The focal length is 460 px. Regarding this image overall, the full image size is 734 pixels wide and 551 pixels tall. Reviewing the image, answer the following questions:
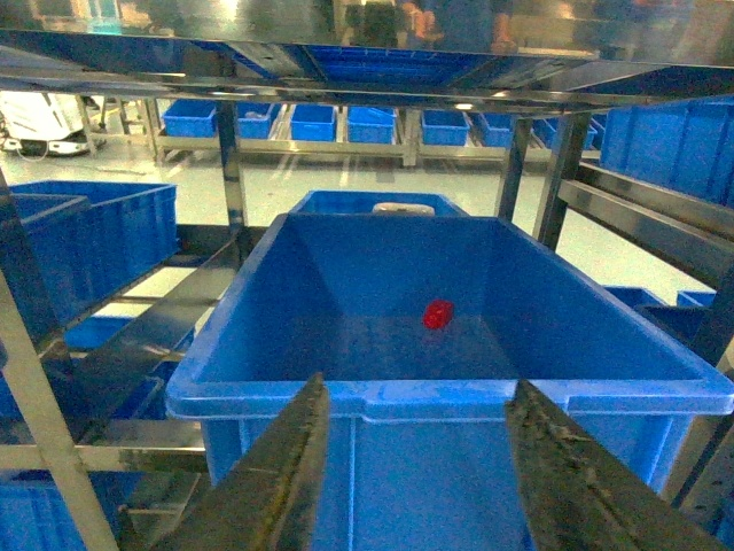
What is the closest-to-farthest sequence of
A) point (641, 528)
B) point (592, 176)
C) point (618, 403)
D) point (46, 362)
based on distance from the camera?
point (641, 528)
point (618, 403)
point (46, 362)
point (592, 176)

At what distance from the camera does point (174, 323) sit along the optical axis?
750 millimetres

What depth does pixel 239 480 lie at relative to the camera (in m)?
0.07

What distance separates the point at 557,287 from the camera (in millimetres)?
512

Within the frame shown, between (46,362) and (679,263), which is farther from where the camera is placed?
(679,263)

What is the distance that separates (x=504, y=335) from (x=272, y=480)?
644 millimetres

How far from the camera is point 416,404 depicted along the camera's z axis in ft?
0.87

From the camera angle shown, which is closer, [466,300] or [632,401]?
[632,401]

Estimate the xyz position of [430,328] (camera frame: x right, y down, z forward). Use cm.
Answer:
(8.8, 6.9, 73.4)

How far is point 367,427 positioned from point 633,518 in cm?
22.3

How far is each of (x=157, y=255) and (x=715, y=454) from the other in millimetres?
1078

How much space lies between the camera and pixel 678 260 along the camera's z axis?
67.1cm

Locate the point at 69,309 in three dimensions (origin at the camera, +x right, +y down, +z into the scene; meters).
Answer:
(-0.472, 0.037, 0.705)

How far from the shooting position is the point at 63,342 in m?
0.46

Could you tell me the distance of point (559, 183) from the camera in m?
1.07

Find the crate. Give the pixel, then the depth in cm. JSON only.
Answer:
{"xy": [436, 396], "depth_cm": 26.8}

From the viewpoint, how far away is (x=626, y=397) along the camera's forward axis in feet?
0.91

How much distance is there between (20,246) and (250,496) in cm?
45.4
